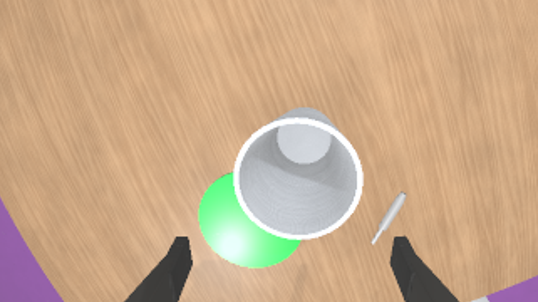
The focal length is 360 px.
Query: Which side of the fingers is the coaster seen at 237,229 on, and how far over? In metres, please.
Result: 0.050 to the left
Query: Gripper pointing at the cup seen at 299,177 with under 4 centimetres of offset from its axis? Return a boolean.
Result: True
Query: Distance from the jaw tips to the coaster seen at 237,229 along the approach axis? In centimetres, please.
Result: 17.0
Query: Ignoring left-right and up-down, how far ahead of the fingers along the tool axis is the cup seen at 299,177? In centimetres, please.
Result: 14.2
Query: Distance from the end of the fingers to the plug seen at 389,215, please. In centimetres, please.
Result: 19.1
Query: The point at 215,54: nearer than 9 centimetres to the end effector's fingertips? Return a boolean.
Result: False
